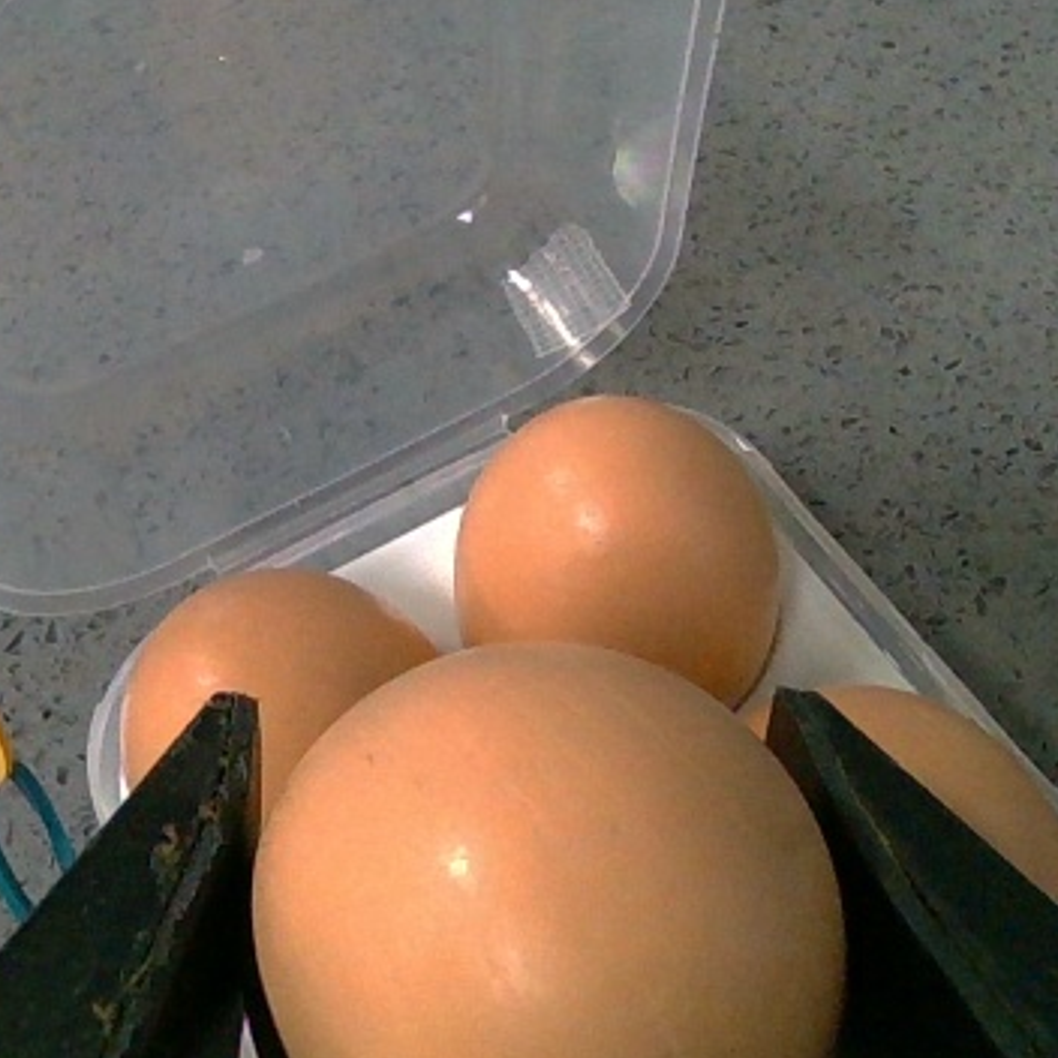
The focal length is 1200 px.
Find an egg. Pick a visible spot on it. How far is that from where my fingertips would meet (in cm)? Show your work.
Where the fingertips would meet: at (484, 735), depth ≈ 10.0 cm
Egg: at (551, 909), depth ≈ 6.8 cm
Forward = object depth − fingertip depth = 6.8 − 10.0 = -3.2 cm
Right of the fingertips ≈ 0.1 cm
Down from the fingertips ≈ 0.3 cm
Straight-line distance = √(forward² + right² + down²) = √((-3.2)² + 0.1² + 0.3²) = 3.2 cm
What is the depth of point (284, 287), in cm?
24.3
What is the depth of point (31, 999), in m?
0.066
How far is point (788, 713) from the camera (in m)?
0.093
